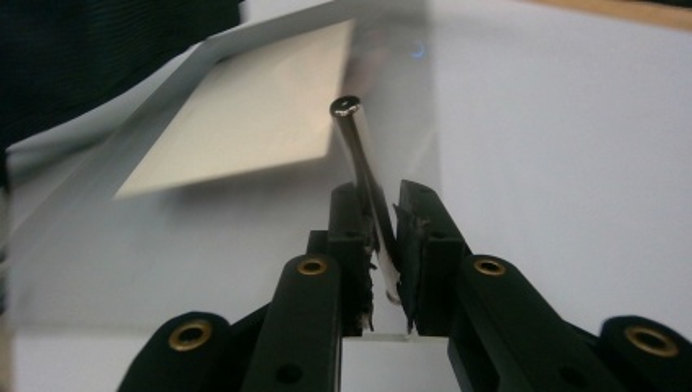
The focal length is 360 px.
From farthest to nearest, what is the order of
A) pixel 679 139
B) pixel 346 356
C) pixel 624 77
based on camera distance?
pixel 624 77, pixel 679 139, pixel 346 356

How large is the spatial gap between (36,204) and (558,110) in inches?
15.68

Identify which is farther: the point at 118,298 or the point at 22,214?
the point at 22,214

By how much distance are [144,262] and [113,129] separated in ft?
0.614

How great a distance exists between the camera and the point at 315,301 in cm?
6.3

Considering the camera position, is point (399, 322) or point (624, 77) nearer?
point (399, 322)

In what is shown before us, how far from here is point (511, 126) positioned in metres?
0.244

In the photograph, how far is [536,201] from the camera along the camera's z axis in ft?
0.648

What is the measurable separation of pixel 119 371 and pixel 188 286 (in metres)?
0.049

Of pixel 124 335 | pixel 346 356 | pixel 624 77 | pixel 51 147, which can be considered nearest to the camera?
pixel 346 356

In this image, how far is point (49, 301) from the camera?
0.683ft

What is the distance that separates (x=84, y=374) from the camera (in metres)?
0.173

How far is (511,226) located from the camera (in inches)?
7.48

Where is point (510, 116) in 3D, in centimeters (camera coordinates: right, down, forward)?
(11.7, -5.6, 25.1)

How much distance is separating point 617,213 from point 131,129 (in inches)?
14.95

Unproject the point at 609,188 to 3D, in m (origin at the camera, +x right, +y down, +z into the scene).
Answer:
(0.147, -0.004, 0.196)

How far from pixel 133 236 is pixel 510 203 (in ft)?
0.778

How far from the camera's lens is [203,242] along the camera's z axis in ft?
0.718

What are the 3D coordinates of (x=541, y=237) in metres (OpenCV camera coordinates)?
(0.101, 0.022, 0.182)

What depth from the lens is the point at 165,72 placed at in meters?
0.408

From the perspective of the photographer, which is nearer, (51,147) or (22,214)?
(22,214)

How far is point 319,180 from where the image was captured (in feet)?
0.785
